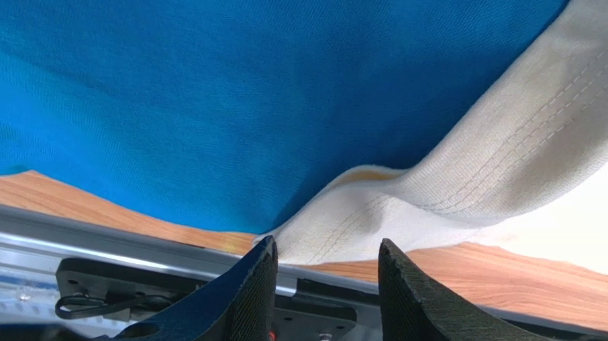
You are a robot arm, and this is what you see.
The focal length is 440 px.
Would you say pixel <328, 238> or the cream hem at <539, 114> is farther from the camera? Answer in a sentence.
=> Between the cream hem at <539, 114> and pixel <328, 238>, the one that lies farther from the camera is pixel <328, 238>.
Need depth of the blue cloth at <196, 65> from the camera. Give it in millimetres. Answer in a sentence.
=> From the look of it, the blue cloth at <196, 65> is 115 mm from the camera.
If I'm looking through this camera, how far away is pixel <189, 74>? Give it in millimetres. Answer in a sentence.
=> Seen from the camera, pixel <189, 74> lies at a depth of 116 mm.
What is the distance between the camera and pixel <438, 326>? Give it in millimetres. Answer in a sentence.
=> Relative to the camera, pixel <438, 326> sits at a depth of 73 mm.
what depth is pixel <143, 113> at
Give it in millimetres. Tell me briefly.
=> The z-distance from the camera to pixel <143, 113> is 120 mm.
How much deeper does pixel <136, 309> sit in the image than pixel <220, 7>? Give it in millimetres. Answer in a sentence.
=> The depth gap between pixel <220, 7> and the farther pixel <136, 309> is 206 mm.
